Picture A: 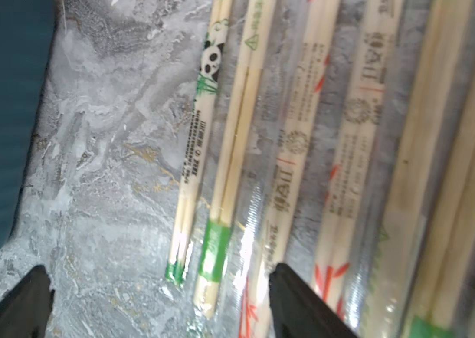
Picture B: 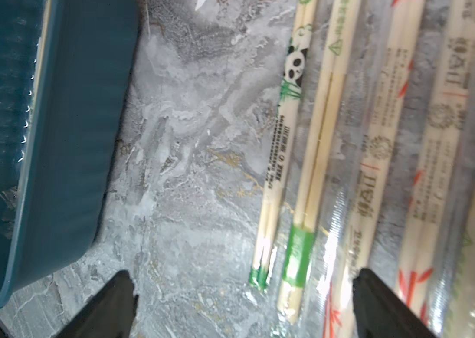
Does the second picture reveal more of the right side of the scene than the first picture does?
No
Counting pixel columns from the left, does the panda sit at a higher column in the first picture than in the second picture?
No
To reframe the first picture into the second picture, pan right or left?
Left
